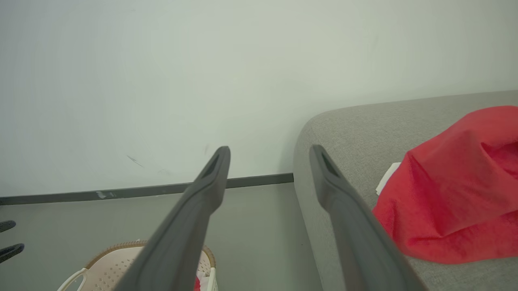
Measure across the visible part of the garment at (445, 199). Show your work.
Real size ≈ 12.9 cm
Endpoints: (445, 130), (445, 263)
Apparent size = 263 - 130 = 133 px
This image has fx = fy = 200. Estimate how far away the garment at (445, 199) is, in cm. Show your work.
Distance = focal length * real size / apparent size = 200 * 12.9 / 133 = 19.4 cm
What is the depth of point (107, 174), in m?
0.702
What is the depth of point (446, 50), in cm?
49.9
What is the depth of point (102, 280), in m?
0.415
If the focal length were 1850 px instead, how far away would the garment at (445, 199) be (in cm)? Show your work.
Distance = focal length * real size / apparent size = 1850 * 12.9 / 133 = 179.4 cm
